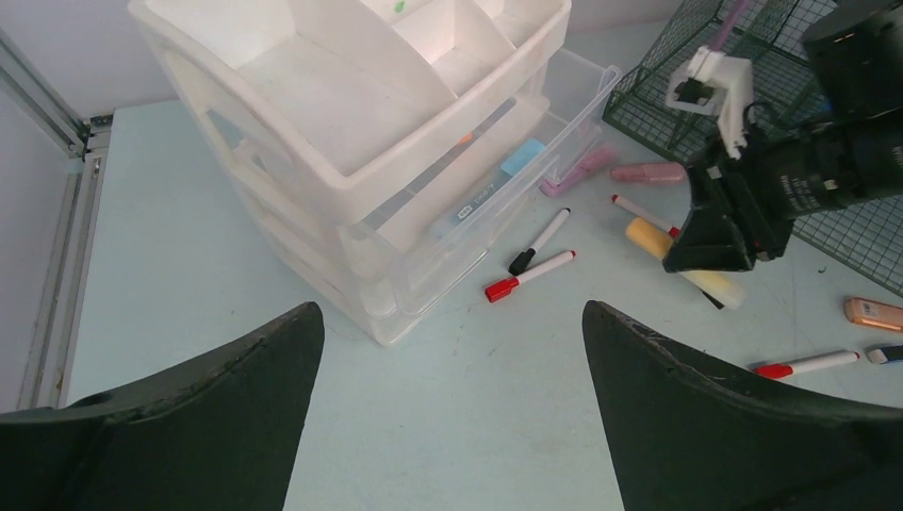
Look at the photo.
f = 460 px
For this image, determine the depth of the blue highlighter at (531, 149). Use millimetres. A rough figure will do. Digits only.
344
For this image, determine the depth of the white organiser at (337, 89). Use millimetres. A rough figure will do. Digits only.
305
State the lateral offset of the blue highlighter with respect to the gripper tips. Use millimetres. A rough figure will do. Digits only. Count right as positive.
+61
The white organiser, relative to the gripper: left side or right side?
left
